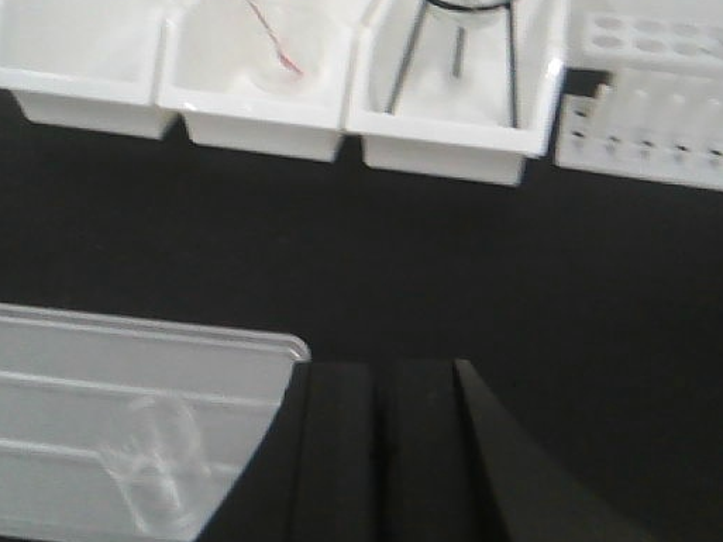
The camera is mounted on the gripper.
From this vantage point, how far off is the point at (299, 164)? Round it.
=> approximately 58 centimetres
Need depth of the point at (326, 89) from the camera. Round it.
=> approximately 66 centimetres
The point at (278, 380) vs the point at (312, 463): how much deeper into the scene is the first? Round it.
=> approximately 34 centimetres
